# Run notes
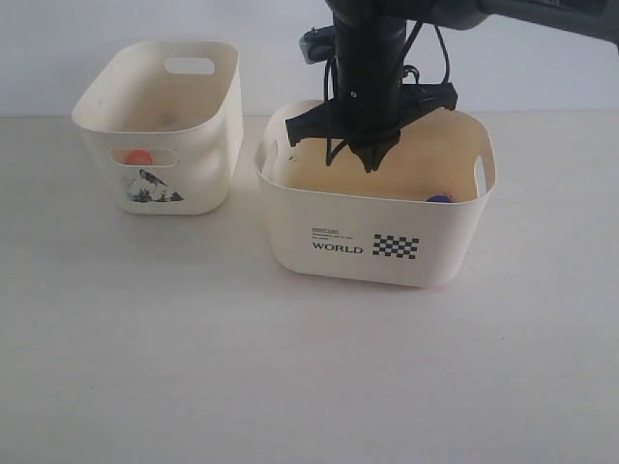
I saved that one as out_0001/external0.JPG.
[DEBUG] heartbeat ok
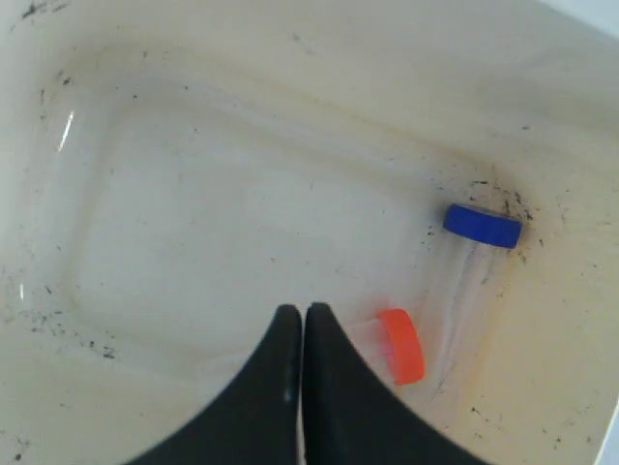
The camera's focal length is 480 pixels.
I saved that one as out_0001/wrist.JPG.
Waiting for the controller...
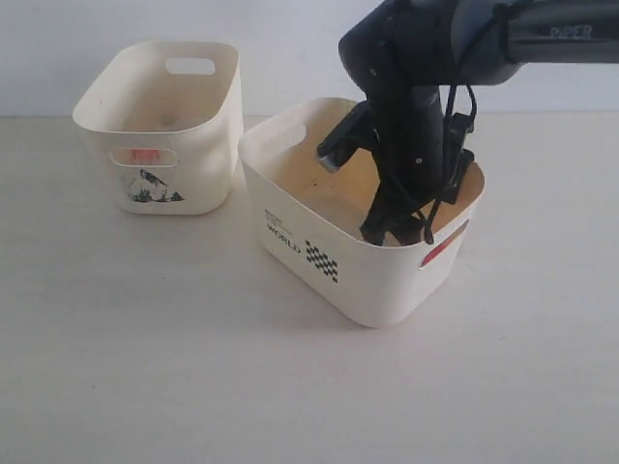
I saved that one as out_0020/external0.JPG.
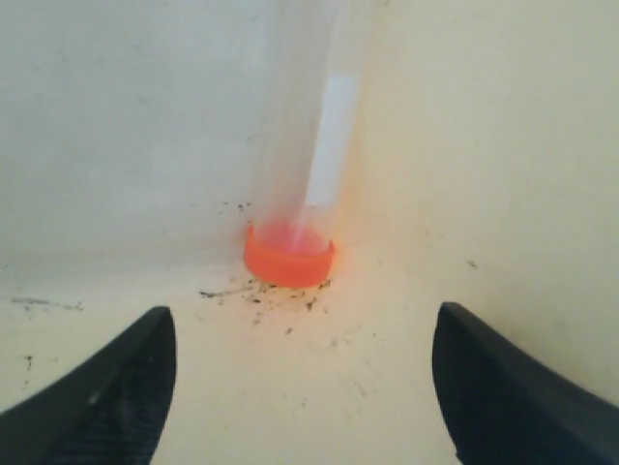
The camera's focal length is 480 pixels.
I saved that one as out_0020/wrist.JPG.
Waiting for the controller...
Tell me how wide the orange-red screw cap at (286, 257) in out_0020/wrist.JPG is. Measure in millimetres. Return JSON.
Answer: {"answer_mm": 28}
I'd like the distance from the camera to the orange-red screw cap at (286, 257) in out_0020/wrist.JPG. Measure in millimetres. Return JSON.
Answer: {"answer_mm": 196}
